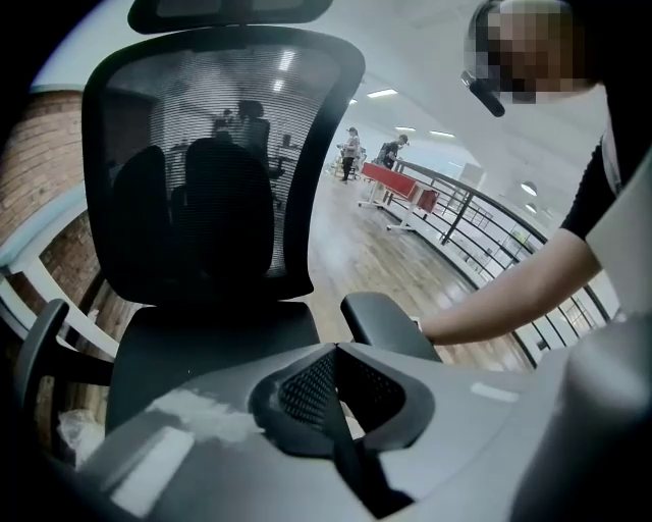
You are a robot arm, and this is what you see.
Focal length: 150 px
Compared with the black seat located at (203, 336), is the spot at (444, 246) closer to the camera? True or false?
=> false
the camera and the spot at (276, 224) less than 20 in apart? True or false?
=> true
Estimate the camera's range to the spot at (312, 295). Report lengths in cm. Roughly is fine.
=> ~101 cm
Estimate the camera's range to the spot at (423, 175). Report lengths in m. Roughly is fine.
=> ~2.16 m
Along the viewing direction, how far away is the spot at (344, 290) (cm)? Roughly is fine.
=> ~110 cm
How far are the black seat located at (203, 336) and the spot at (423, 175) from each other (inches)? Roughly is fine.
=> ~124 in
